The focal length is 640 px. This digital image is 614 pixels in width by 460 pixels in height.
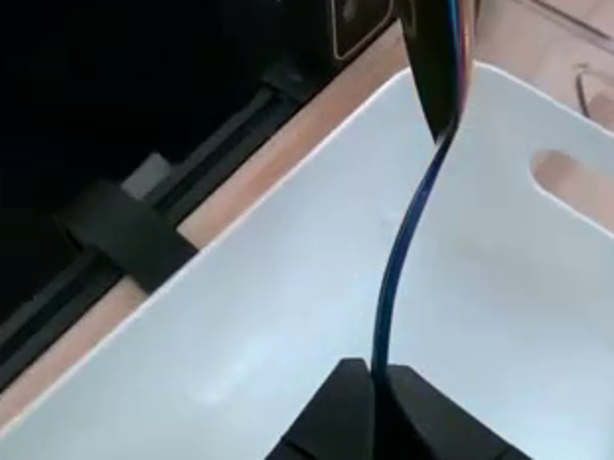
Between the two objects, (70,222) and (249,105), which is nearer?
(70,222)

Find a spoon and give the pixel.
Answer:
(431,42)

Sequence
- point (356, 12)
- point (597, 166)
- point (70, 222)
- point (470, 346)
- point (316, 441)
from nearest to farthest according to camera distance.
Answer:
1. point (316, 441)
2. point (597, 166)
3. point (470, 346)
4. point (70, 222)
5. point (356, 12)

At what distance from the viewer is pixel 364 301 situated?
0.747 feet

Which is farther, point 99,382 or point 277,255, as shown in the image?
point 277,255

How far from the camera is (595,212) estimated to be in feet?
0.831

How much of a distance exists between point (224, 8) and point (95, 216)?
1.121ft

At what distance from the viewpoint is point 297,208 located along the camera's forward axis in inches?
7.04

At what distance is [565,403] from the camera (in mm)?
208

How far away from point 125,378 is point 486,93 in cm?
12.3

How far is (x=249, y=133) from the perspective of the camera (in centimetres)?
27.6

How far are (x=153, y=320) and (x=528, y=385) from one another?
0.430 ft

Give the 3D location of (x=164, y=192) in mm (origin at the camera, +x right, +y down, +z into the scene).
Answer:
(-57, -15, 261)

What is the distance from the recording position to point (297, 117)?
0.279 m

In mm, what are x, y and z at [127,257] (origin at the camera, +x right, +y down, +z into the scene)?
(-66, 11, 239)

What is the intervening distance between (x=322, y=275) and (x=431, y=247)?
1.73 inches

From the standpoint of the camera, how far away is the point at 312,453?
70 mm

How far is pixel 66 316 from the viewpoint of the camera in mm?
233
